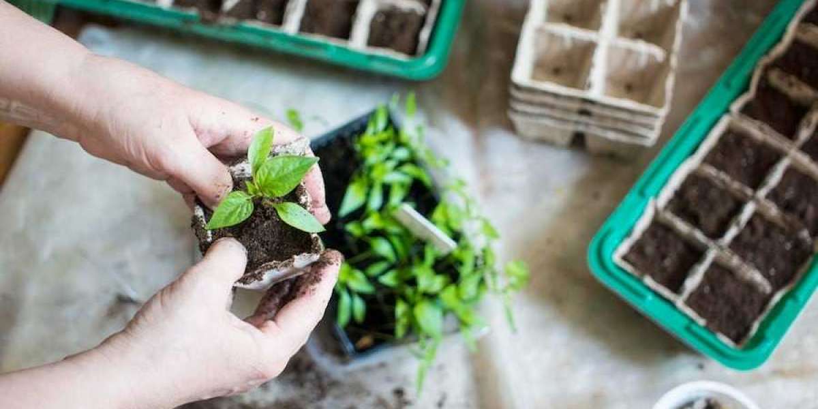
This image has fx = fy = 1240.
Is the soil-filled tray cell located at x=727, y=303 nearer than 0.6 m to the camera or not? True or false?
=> False.
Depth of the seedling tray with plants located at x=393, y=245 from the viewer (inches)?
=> 31.6 in.
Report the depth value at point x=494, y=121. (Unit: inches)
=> 35.7 in.
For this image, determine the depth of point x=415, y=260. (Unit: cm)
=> 79.1 cm.
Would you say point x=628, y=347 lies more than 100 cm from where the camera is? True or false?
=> False.
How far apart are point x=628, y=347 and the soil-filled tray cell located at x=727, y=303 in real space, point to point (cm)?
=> 7.3 cm.
